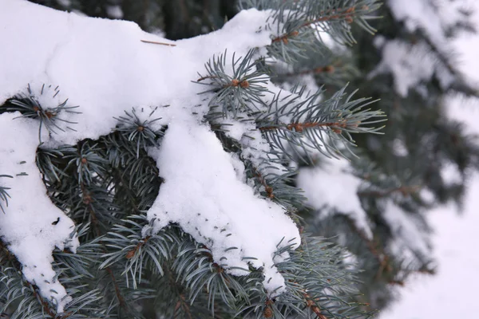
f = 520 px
The depth of pixel column 181, row 4 exceeds that of the spruce branch at column 317, row 122 by 0.38 metres.
The camera is separated from the brown twig at column 321, row 19 by 0.67 metres.
Taking depth into account, the brown twig at column 321, row 19 and the spruce branch at column 317, row 122 are 0.16 metres apart.
The camera sees pixel column 81, row 209 at a depth of 0.62 metres.
Looking through the camera, pixel column 34, row 30 is about 0.59 metres away.
The segment joining pixel column 227, row 208 and pixel column 181, row 4 has a length of 0.54 metres.
